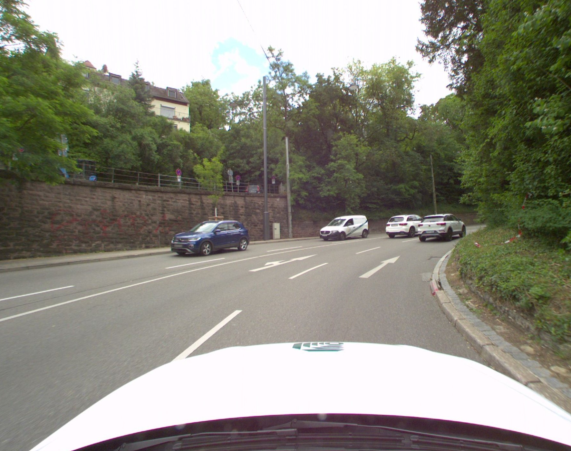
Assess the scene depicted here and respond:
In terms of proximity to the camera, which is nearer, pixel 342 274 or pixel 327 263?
pixel 342 274

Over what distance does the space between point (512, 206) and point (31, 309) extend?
9.66 meters

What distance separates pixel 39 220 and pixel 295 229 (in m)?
18.7

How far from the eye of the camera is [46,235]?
15237 mm

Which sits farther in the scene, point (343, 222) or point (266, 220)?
point (266, 220)

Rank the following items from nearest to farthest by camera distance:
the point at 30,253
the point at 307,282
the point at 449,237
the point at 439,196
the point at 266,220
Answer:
the point at 307,282 → the point at 30,253 → the point at 449,237 → the point at 266,220 → the point at 439,196

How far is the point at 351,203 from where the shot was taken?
97.8ft

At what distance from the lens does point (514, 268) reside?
14.9 ft

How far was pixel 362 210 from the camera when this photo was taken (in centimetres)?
3545

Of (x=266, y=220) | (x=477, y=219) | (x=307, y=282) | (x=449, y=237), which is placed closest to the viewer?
(x=307, y=282)

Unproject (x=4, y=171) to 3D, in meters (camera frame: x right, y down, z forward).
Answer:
(-11.64, -2.23, 14.21)

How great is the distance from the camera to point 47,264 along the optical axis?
1124 cm

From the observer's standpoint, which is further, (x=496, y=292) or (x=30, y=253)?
(x=30, y=253)

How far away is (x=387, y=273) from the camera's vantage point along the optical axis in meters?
8.74

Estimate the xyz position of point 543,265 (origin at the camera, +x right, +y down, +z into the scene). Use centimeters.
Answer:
(385, 59, 432)

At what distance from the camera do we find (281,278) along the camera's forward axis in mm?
8598

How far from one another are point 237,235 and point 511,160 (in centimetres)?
1242

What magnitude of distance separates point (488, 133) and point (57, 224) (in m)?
17.7

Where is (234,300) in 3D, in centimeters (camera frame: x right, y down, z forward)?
(-99, 147, 634)

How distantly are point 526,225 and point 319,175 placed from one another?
2506 centimetres

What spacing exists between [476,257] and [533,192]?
1.69 m

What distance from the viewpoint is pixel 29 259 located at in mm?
14189

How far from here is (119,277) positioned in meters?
9.32
